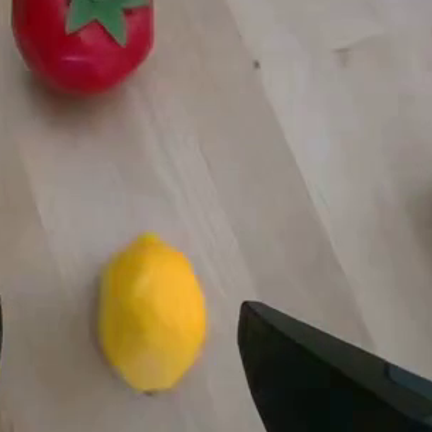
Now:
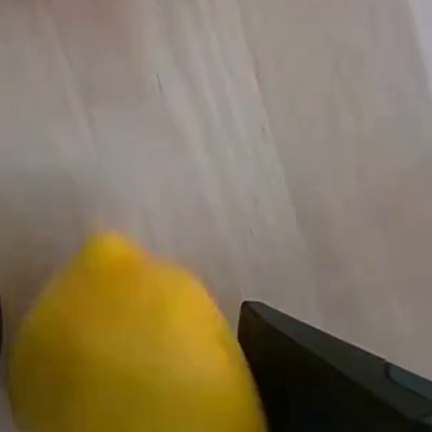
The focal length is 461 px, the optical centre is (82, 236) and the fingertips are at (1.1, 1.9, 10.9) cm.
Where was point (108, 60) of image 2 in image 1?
[132, 159]
